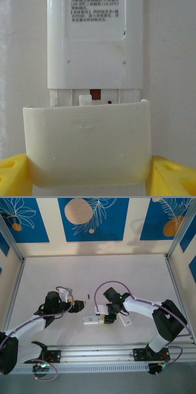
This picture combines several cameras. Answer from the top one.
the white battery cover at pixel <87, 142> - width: 3.3 centimeters
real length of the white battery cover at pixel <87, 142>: 5.0 centimeters
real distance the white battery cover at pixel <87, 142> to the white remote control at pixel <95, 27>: 6.0 centimeters
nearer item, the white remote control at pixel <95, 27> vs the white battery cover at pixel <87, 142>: the white battery cover
